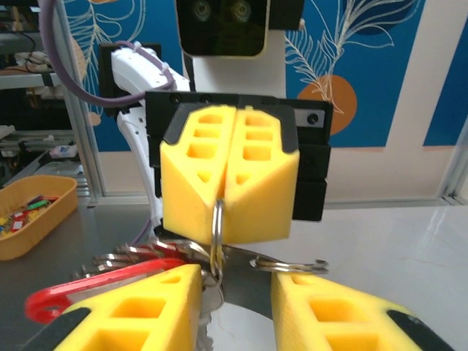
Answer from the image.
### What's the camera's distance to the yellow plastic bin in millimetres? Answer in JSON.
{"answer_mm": 697}

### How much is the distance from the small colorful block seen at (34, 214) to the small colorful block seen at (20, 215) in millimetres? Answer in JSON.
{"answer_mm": 30}

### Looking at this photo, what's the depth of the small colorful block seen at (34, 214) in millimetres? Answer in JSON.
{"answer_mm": 679}

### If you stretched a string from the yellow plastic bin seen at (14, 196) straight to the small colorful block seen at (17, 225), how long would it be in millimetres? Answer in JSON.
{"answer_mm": 92}

